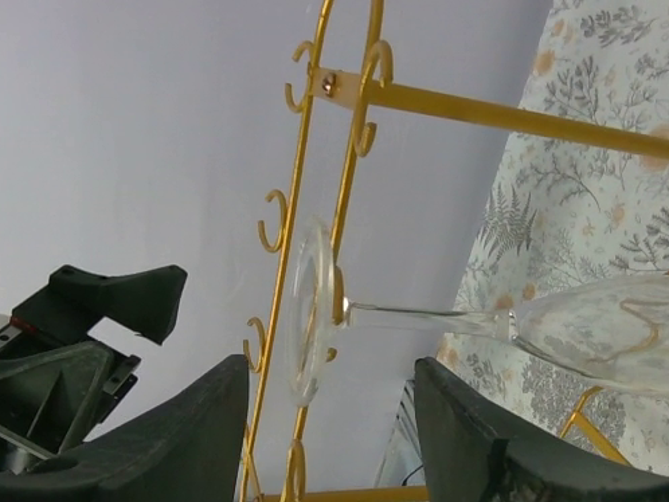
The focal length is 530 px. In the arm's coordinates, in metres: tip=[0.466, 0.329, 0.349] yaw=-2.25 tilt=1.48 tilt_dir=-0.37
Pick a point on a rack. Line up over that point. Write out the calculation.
Rack: pixel (372, 86)
Spot straight below the gripper: right of the picture
Offset right in the picture ~ 0.008 m (measured parallel to the ground, though from here the point appears left of the landing spot)
Offset up in the picture ~ 0.095 m
Picture right, in the arm's axes = (cos(yaw), sin(yaw)) = (cos(-2.25), sin(-2.25)) = (-0.628, -0.778)
Picture up, in the arm's axes = (-sin(yaw), cos(yaw)) = (0.778, -0.628)
Move = offset right * picture right + offset up * picture up = 0.008 * (-0.628, -0.778) + 0.095 * (0.778, -0.628) = (0.069, -0.066) m
Target = tip + move = (0.466, 0.329) + (0.069, -0.066) = (0.535, 0.263) m
Distance to move = sqrt(0.069**2 + (-0.066)**2) = 0.095 m
Already lined up (within 0.02 m)? 0.095 >= 0.02, so no
